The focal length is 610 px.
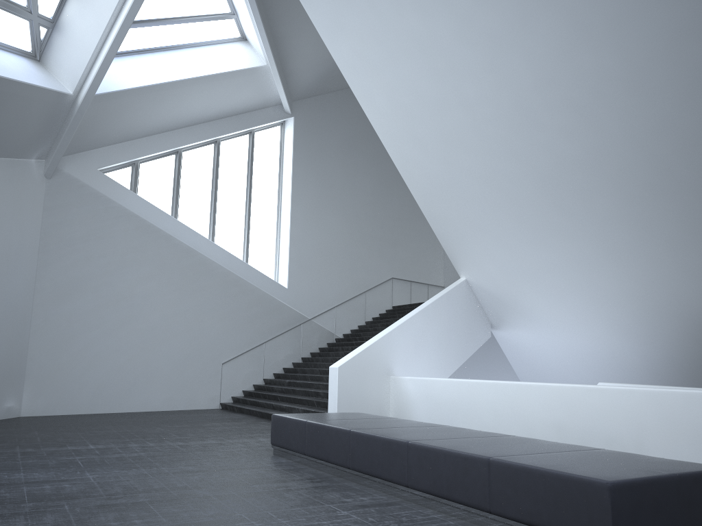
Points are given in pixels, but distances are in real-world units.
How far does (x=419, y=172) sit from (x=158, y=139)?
764 cm

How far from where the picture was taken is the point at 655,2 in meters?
6.93

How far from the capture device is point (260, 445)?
383 inches

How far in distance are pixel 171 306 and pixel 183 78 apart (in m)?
6.04

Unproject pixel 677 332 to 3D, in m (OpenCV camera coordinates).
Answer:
(6.19, 1.32, 11.52)

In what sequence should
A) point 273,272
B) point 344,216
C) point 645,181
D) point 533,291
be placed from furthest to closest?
point 344,216 → point 273,272 → point 533,291 → point 645,181

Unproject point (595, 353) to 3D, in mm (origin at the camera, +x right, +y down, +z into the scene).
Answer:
(5857, 2177, 14569)

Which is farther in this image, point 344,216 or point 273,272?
point 344,216

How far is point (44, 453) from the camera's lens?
847 cm

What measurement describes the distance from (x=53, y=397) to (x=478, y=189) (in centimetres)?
1081

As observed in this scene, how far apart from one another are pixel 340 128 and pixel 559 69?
14.1 metres

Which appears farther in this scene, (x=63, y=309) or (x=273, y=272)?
(x=273, y=272)

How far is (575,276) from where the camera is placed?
12.6 metres

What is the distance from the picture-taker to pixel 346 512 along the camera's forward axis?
5.42 meters

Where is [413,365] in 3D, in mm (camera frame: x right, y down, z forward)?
(1442, 2357, 13980)

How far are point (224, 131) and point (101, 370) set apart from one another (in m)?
7.84

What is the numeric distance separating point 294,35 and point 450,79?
8092mm

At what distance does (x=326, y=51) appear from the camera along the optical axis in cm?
1921

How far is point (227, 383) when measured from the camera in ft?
57.8

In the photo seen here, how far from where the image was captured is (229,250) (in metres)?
18.9

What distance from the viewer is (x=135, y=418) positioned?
1376 cm

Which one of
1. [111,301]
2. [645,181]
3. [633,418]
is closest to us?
[633,418]

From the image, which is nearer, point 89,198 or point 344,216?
point 89,198
